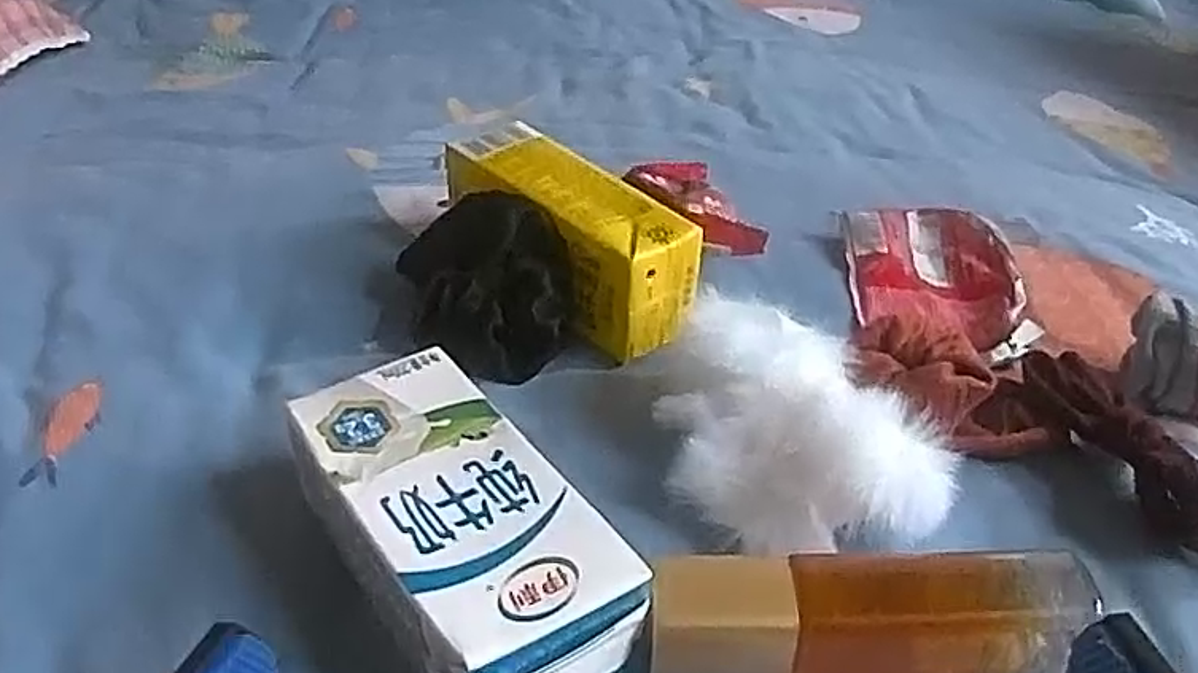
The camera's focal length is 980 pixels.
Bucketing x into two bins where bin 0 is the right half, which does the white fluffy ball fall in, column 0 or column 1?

column 0

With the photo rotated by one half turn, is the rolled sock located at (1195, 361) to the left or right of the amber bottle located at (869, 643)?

left

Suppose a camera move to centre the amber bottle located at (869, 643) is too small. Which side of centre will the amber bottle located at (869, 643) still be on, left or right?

right

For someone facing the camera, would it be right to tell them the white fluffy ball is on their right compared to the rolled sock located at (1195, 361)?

yes

